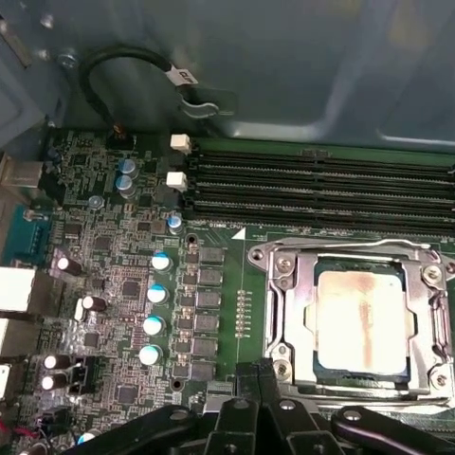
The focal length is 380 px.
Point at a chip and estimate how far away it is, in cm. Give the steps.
Location: (210, 277)
Endpoints: (198, 277), (222, 277)
Size in pixels = 222 - 198 = 24 px
True size ≈ 1.1 cm
Depth = focal length × true size / size in pixels = 380 × 1.1 / 24 = 17.4 cm
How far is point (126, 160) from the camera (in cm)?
18.6
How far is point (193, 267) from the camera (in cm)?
17.8
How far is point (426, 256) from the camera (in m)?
0.179
